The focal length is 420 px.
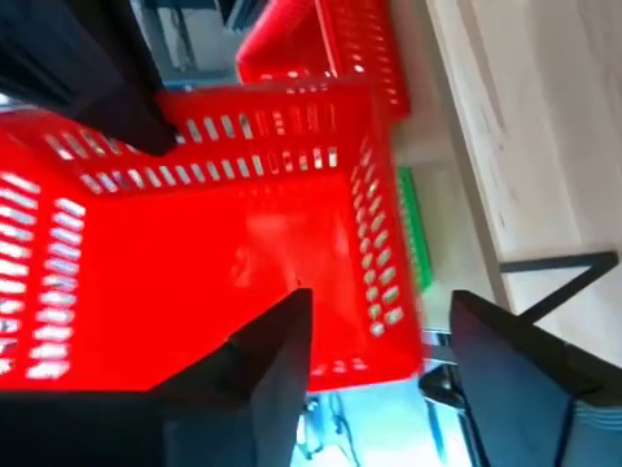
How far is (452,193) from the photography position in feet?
0.88

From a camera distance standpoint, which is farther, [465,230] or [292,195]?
[465,230]

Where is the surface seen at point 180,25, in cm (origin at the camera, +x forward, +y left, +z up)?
(306.5, 91.3, 147.4)

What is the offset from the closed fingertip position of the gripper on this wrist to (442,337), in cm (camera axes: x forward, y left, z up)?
(19.2, -7.6, -5.7)

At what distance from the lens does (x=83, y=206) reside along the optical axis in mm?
197

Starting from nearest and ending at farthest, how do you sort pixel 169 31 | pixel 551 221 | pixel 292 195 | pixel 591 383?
pixel 591 383
pixel 292 195
pixel 551 221
pixel 169 31

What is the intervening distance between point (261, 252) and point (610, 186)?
290mm

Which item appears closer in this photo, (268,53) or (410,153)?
(410,153)

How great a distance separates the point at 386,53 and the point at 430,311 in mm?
189

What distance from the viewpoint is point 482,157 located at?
0.42 meters

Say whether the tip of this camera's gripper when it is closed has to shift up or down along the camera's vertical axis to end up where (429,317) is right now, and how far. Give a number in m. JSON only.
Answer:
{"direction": "down", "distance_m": 0.045}

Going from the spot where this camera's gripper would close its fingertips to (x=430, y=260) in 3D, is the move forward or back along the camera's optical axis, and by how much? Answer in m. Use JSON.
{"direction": "forward", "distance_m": 0.194}

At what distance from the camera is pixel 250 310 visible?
0.602 feet

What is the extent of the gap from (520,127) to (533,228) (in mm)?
96

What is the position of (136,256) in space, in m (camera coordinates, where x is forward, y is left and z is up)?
(0.194, 0.077, -0.010)

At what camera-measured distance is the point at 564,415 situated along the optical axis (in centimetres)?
5.7

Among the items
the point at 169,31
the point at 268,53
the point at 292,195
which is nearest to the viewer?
the point at 292,195

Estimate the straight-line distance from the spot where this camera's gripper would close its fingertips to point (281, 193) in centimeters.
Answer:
10.0

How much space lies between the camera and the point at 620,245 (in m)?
0.31

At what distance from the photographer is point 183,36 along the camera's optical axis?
307.2 centimetres

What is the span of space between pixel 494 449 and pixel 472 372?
0.049 ft

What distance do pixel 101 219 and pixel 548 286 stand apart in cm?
37.2

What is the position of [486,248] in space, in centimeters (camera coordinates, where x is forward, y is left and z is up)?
(25.9, -11.3, -1.0)

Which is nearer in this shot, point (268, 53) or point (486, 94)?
point (268, 53)

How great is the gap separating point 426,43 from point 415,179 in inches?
3.55

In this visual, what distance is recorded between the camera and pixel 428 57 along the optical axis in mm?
263

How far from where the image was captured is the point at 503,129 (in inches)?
15.23
